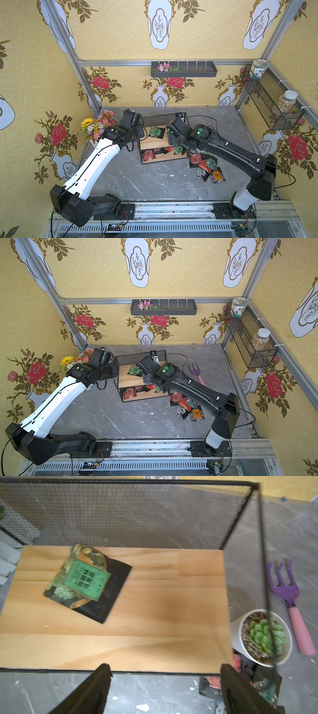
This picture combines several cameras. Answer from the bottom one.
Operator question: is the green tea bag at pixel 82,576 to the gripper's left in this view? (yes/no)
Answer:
yes
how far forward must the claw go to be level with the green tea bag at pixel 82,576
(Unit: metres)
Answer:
0.104
